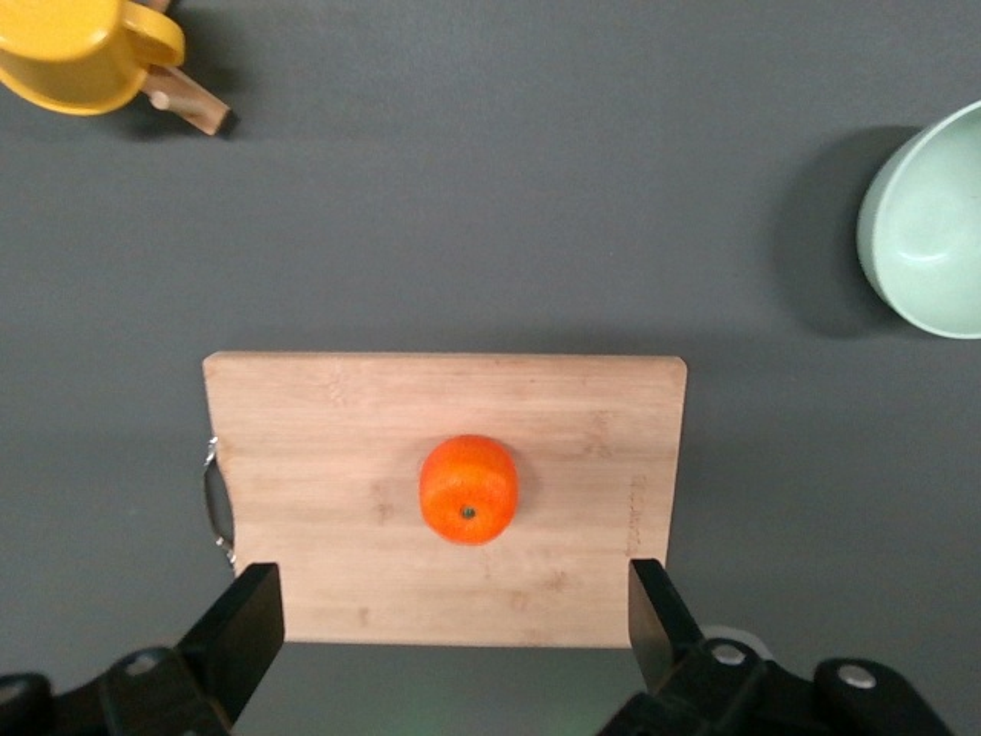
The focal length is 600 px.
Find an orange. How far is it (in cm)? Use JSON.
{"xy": [468, 479], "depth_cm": 37.2}
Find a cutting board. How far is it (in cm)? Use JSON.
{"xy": [325, 436], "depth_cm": 42.2}
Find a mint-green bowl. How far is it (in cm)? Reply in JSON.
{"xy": [921, 207], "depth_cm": 36.9}
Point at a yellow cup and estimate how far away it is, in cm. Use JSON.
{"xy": [77, 57], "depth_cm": 27.0}
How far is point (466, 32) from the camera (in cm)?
35.2
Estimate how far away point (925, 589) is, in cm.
46.5
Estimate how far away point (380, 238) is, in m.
0.39
